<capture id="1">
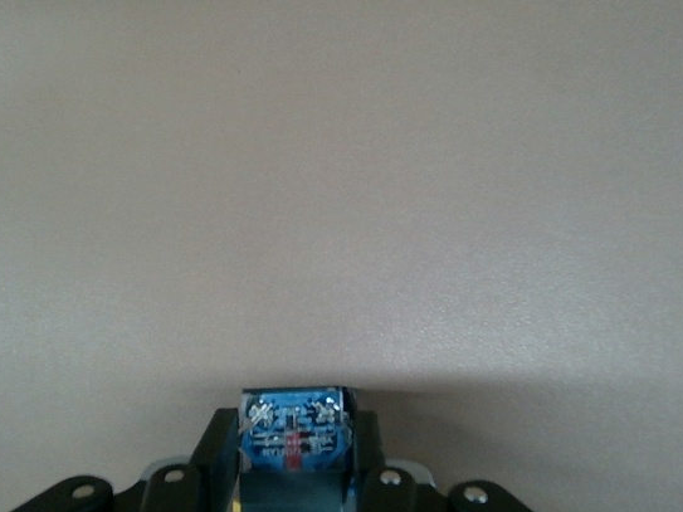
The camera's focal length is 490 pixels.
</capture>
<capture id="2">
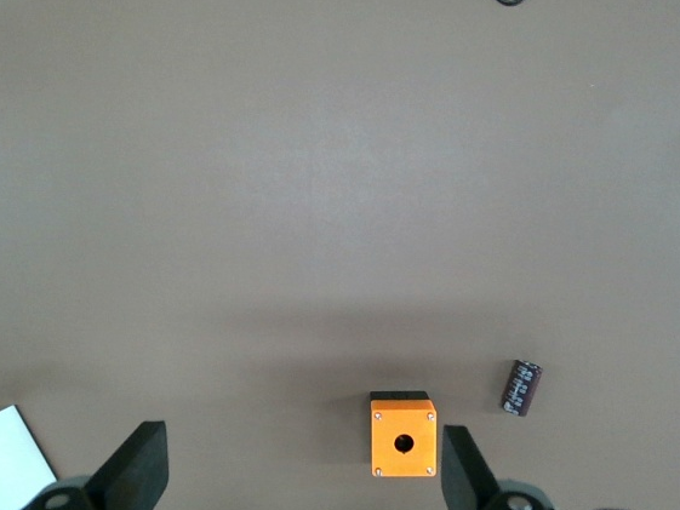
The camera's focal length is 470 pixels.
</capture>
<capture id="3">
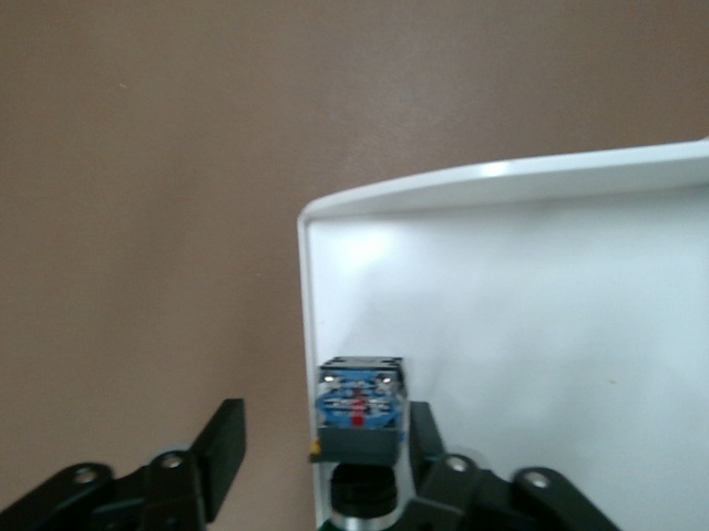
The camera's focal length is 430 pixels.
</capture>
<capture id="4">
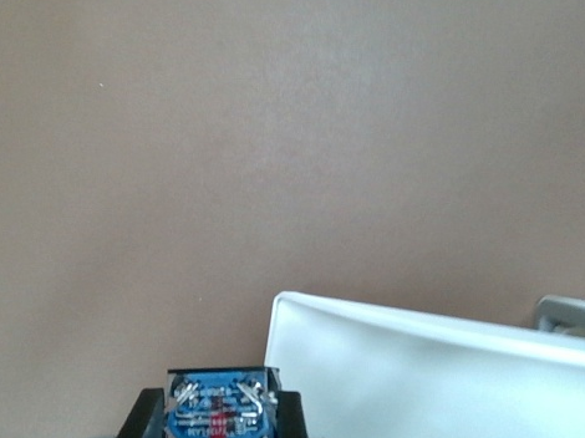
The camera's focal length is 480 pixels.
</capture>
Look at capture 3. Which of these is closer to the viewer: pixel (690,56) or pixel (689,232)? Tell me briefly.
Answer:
Going with pixel (689,232).
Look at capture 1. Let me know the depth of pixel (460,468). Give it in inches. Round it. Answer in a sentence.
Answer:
Its depth is about 6 inches.
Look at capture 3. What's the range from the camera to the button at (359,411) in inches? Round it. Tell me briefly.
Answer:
7 inches or so.
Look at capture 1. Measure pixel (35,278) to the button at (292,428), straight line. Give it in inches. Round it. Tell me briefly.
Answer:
About 6 inches apart.
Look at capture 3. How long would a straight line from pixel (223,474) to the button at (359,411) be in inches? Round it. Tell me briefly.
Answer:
Estimated: 2 inches.
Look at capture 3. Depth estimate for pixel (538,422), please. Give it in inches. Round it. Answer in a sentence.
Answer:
Pixel (538,422) sits about 8 inches away.
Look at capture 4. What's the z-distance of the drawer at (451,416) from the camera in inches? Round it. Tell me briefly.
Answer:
Looks like 11 inches.
